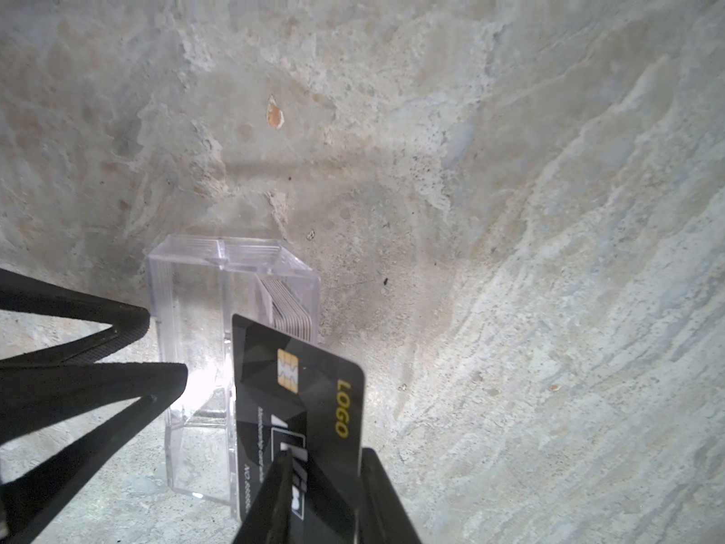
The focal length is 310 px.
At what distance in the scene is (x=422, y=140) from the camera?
0.509ft

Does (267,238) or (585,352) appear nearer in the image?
(267,238)

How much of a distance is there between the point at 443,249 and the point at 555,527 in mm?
190

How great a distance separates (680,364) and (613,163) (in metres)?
0.11

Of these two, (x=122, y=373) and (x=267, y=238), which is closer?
(x=122, y=373)

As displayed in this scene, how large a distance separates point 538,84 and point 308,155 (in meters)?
0.11

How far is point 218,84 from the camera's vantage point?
0.461ft

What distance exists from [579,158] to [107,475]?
317mm

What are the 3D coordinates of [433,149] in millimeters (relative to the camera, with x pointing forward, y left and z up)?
(156, -33, 54)

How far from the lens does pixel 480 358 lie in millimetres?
179

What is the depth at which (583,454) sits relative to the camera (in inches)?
7.76

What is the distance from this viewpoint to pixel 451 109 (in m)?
0.15

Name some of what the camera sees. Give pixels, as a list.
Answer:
- clear box [186,282]
- black card [304,395]

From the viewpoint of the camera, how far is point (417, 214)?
0.529 ft

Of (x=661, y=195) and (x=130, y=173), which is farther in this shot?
(x=661, y=195)

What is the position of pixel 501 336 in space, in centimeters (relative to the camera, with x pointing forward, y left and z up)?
(17.8, -7.5, -3.4)

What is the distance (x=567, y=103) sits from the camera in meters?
0.16

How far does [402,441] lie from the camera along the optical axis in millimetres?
184
